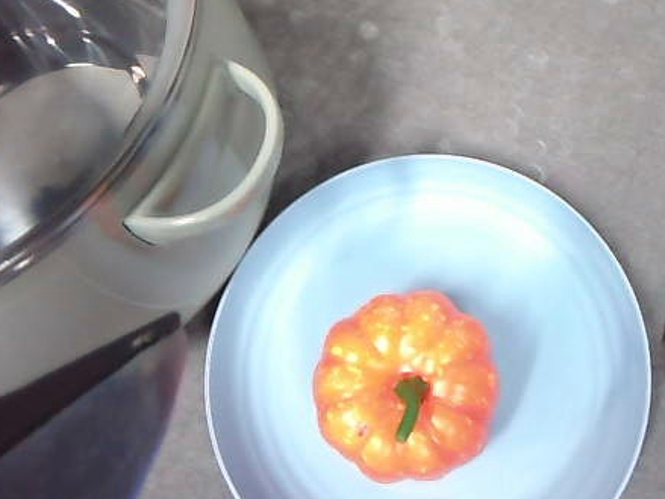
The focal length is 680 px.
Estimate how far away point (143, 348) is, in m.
0.109
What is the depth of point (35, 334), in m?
0.244
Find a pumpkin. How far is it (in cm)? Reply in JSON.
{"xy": [403, 386], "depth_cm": 27.1}
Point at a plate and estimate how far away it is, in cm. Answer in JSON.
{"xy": [536, 264], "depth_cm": 34.4}
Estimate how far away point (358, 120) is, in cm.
38.4
